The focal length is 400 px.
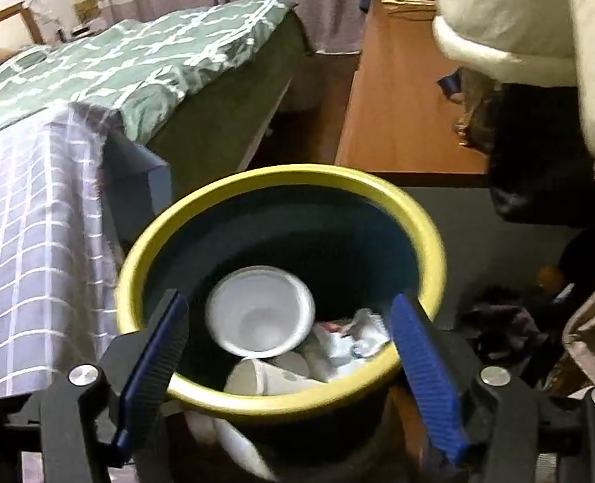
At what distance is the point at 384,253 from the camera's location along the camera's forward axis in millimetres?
344

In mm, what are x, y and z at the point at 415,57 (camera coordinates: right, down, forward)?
(309, -471, 919)

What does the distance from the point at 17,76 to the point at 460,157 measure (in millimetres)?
2316

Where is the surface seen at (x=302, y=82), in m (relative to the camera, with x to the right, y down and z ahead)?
(0.029, -0.913, 2.160)

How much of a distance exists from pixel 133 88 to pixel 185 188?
0.32 metres

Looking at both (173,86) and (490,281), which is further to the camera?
(173,86)

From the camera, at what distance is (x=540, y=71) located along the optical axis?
21.2cm

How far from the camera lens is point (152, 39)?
1.55m

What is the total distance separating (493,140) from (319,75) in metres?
2.30

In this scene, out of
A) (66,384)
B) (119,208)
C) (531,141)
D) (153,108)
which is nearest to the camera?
(66,384)

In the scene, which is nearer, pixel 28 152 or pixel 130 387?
pixel 130 387

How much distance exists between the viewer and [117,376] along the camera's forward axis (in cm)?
7.7

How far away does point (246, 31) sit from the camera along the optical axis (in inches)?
53.51

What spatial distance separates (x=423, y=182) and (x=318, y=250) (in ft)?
0.80

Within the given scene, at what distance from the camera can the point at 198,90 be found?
104.6cm

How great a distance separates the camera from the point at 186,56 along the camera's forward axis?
45.67 inches

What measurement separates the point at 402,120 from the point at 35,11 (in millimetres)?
3242

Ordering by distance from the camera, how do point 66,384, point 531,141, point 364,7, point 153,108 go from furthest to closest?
1. point 364,7
2. point 153,108
3. point 531,141
4. point 66,384

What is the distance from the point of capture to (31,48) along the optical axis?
2.03 meters

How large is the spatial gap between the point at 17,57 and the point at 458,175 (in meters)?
2.70

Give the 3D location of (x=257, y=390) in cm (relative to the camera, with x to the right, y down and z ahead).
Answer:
(-3.1, 12.0, 30.2)

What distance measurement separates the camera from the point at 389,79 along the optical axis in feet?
2.72

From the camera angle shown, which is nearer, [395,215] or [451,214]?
[395,215]
